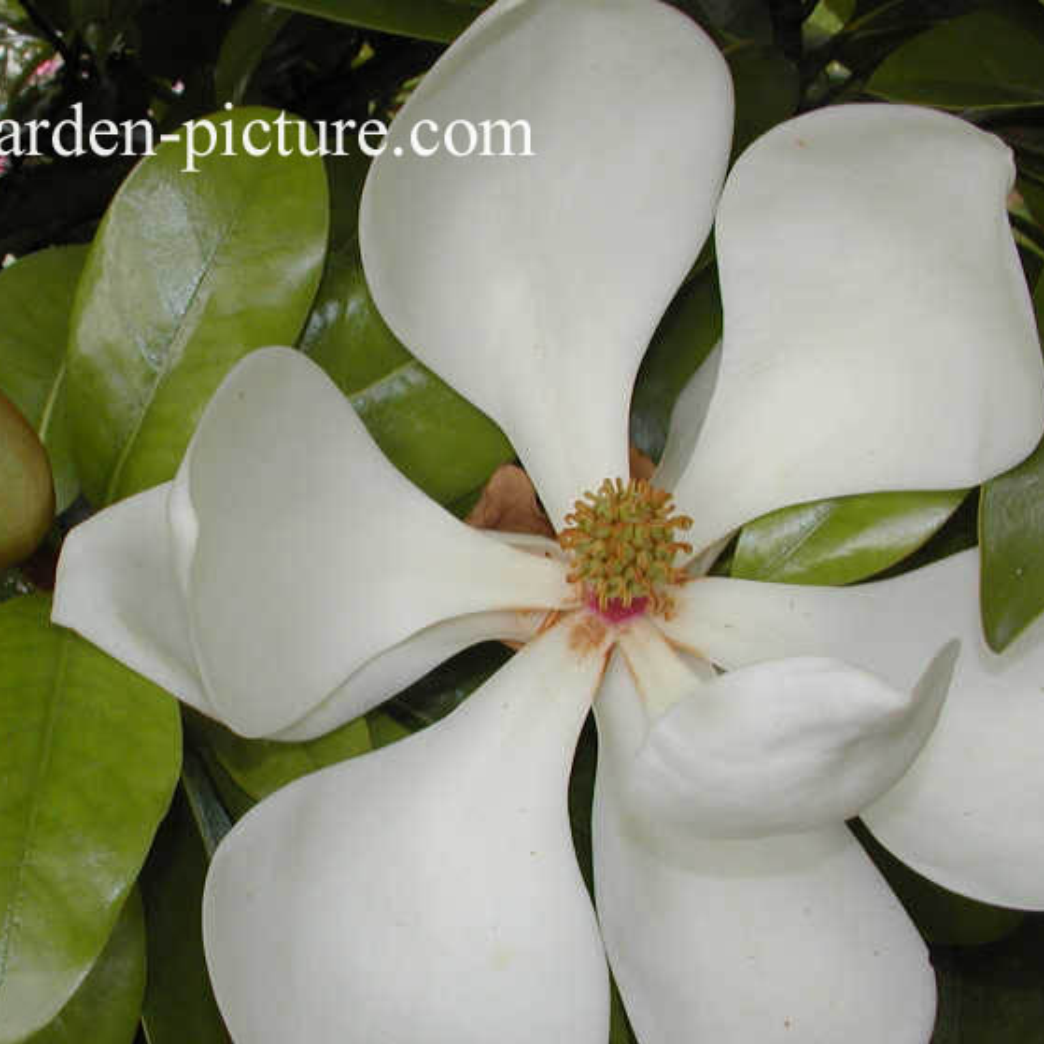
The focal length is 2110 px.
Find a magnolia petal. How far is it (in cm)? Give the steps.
Location: (865, 318)
Endpoints: (805, 501), (925, 109)
Size in pixels = √((925 − 805)² + (501 − 109)²) = 410 px
Actual size ≈ 9.0 cm
Depth = focal length × actual size ÷ size in pixels = 2110 × 9.0 ÷ 410 = 46.3 cm
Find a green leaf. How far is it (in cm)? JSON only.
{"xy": [32, 813], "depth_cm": 42.2}
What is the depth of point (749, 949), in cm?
43.9
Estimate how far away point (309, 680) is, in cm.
45.0
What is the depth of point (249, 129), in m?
0.481
